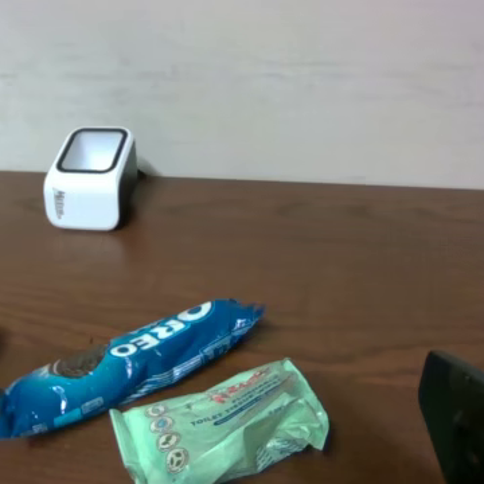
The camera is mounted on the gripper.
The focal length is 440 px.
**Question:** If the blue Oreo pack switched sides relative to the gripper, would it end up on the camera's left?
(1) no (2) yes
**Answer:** 1

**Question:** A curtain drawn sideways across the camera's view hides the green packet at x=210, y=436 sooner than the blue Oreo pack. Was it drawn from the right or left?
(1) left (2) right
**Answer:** 2

